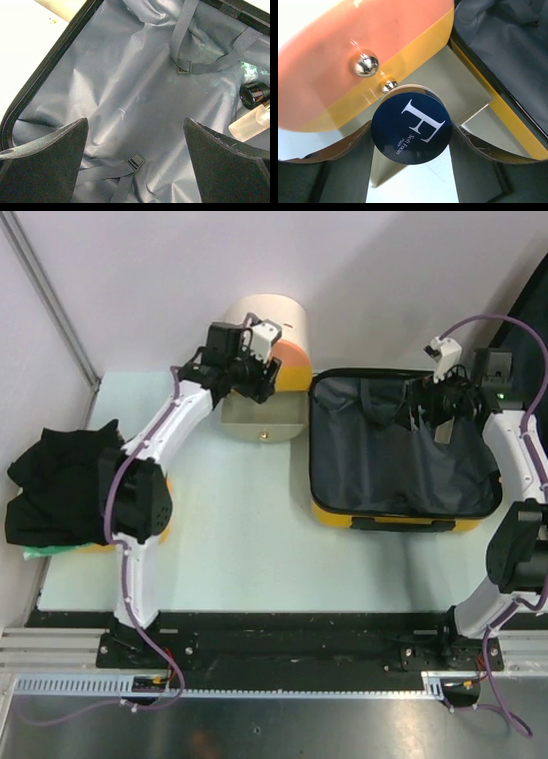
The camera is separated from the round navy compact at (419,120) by 12.5 cm.
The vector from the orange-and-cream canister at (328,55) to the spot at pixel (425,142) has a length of 9.6 cm.
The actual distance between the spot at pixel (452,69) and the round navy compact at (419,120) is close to 16.3 cm.
